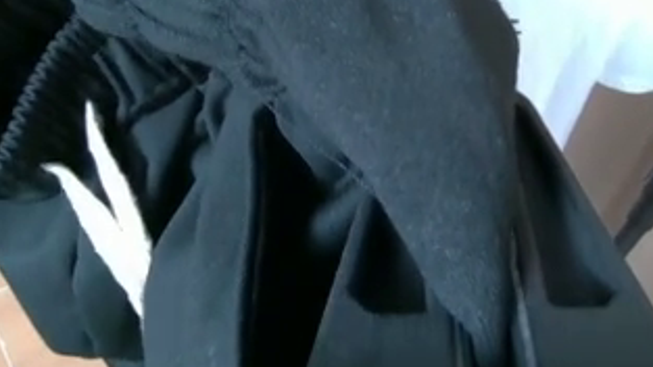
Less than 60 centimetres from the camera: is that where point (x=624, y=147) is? no
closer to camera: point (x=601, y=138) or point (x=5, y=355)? point (x=601, y=138)
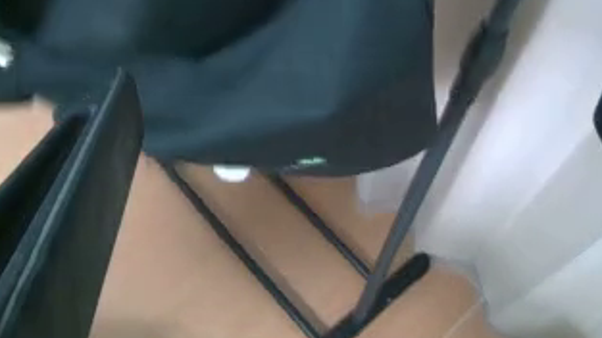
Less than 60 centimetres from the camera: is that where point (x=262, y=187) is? no
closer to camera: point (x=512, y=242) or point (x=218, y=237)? point (x=512, y=242)
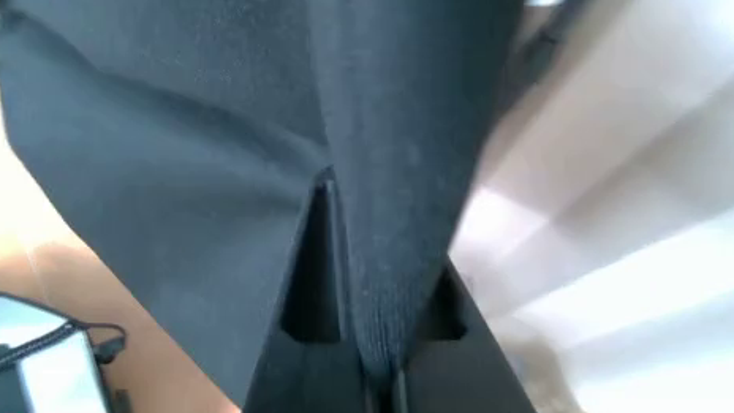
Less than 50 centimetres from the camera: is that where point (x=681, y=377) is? no
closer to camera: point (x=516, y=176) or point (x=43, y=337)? point (x=43, y=337)
